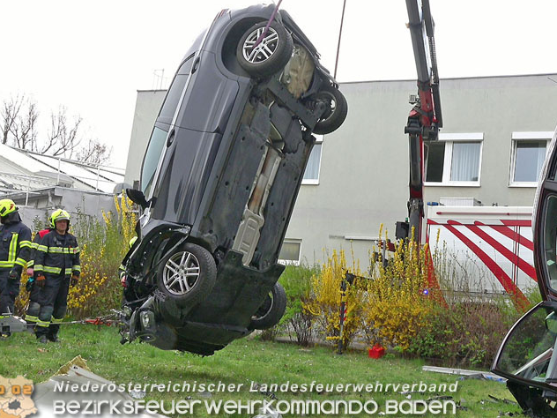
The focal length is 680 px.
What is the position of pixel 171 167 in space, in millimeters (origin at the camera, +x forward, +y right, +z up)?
(5647, -881, 345)

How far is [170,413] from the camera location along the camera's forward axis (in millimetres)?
5517

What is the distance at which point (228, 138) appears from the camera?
558 cm

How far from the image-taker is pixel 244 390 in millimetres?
6925

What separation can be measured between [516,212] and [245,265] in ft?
29.4

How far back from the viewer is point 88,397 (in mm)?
4198

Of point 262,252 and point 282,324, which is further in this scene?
point 282,324

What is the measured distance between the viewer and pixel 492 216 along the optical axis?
1334 cm

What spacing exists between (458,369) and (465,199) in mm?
5823

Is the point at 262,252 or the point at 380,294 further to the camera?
the point at 380,294

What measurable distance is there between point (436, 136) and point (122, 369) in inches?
296

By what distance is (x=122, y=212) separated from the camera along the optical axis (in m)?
13.8

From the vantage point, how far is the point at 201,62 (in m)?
5.89

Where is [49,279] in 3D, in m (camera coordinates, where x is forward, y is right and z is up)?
(9.95, -3.30, -1.01)

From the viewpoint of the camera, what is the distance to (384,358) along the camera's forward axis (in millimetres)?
11443

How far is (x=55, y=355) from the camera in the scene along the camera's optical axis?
8224 millimetres

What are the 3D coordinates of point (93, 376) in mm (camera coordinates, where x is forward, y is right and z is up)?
(4905, -1317, -1192)

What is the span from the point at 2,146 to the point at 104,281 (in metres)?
20.2

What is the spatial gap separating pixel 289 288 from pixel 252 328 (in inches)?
271

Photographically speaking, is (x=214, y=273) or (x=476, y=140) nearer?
(x=214, y=273)

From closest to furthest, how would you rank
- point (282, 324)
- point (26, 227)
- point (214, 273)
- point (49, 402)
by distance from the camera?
point (49, 402) < point (214, 273) < point (26, 227) < point (282, 324)

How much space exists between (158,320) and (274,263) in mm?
1195

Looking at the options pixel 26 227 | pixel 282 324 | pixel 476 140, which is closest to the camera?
pixel 26 227
